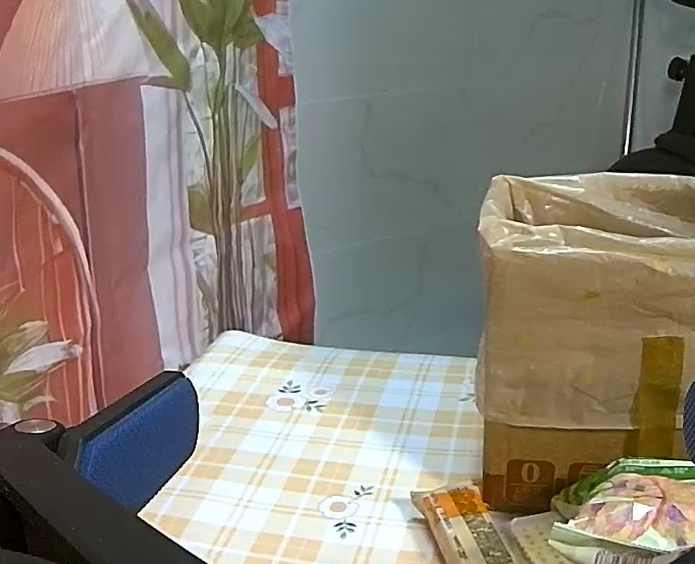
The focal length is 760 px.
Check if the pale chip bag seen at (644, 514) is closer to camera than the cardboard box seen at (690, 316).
Yes
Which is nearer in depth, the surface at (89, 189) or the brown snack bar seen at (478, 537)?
The brown snack bar seen at (478, 537)
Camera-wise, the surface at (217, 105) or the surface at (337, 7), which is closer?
The surface at (217, 105)
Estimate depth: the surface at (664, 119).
Approximately 178.6 cm
